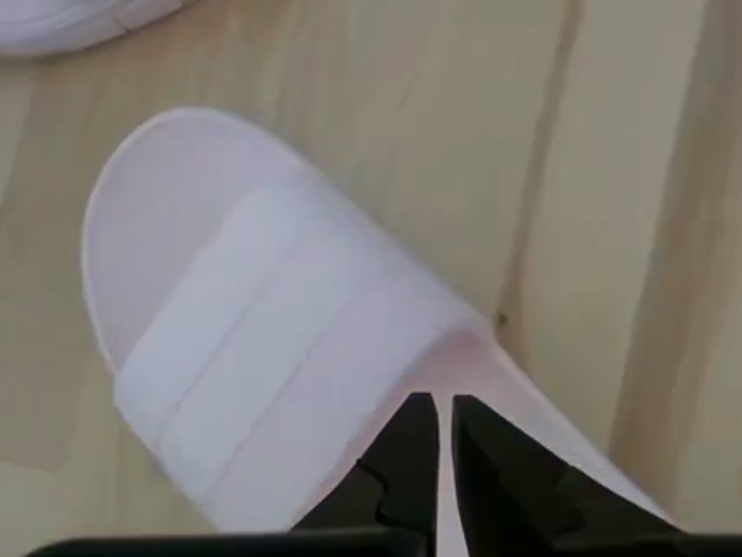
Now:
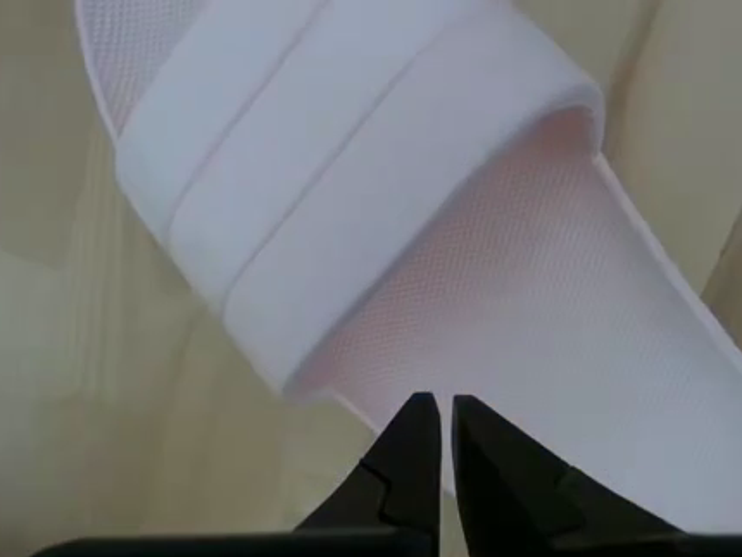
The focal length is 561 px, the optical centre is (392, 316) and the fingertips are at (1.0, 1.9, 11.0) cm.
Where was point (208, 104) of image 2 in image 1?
[188, 343]
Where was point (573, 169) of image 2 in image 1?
[477, 364]
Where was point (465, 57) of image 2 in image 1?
[374, 302]
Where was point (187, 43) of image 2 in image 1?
[170, 298]
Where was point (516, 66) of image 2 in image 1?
[412, 305]
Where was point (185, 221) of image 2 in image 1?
[175, 431]
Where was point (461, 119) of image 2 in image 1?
[376, 347]
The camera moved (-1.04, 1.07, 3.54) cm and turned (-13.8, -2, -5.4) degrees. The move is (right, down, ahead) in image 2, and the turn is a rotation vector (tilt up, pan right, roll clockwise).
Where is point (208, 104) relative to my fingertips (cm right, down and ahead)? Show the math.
In image 1: (188, 343)
Lens distortion: small
Without the rotation = (188, 343) rotated by (13.8, 2, 5.4) degrees = (211, 188)
Shift in y = 188 - 104 = 84 px
Pixels from centre = 188 - 316 = -128 px
Depth = (focal length × move down - pixels from centre × move ahead) / shift = (561 × 1.07 - (-128) × 3.54) / 84 = (600.27 - (-453.12)) / 84 = 1053.39 / 84 = 12.5 cm
Right of the camera = (x - centre x) × depth / focal length = (208 - 392) × 12.5 / 561 = -4.1 cm
Down from the camera = (y - centre y) × depth / focal length = (104 - 316) × 12.5 / 561 = -4.7 cm
From the fingertips = (right, down, depth) - fingertips = (-4.1, -4.7, 12.5) - (1.0, 1.9, 11.0) = (-5.1, -6.6, 1.5) cm
If I closed now, would that point be between the fingertips? no
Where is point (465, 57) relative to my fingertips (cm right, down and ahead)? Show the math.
In image 1: (374, 302)
Lens distortion: small
Without the rotation = (374, 302) rotated by (13.8, 2, 5.4) degrees = (401, 163)
Shift in y = 163 - 57 = 106 px
Pixels from centre = 163 - 316 = -153 px
Depth = (focal length × move down - pixels from centre × move ahead) / shift = (561 × 1.07 - (-153) × 3.54) / 106 = (600.27 - (-541.62)) / 106 = 1141.89 / 106 = 10.8 cm
Right of the camera = (x - centre x) × depth / focal length = (465 - 392) × 10.8 / 561 = 1.4 cm
Down from the camera = (y - centre y) × depth / focal length = (57 - 316) × 10.8 / 561 = -5.0 cm
From the fingertips = (right, down, depth) - fingertips = (1.4, -5.0, 10.8) - (1.0, 1.9, 11.0) = (0.4, -6.9, -0.2) cm
If I closed now, would that point be between the fingertips? no
